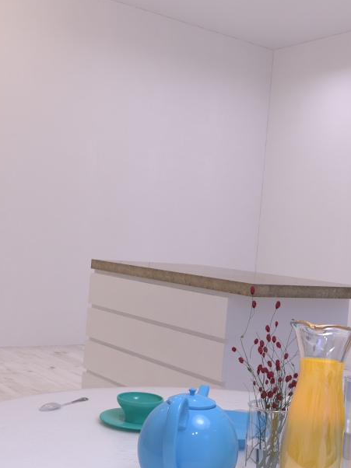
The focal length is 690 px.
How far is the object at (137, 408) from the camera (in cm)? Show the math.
Opposite edges: (117, 400), (163, 400)
Real size ≈ 8.6 cm
Size in the image = 163 - 117 = 46 px
Distance from the camera = focal length × real size / size in the image = 690 × 8.6 / 46 = 129.0 cm
